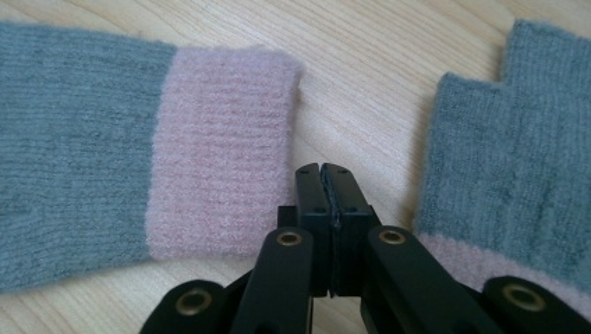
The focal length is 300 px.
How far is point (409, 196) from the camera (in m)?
0.120
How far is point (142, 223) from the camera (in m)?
0.112
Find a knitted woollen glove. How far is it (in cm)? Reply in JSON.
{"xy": [147, 123], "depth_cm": 11.9}
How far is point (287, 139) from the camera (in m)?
0.112
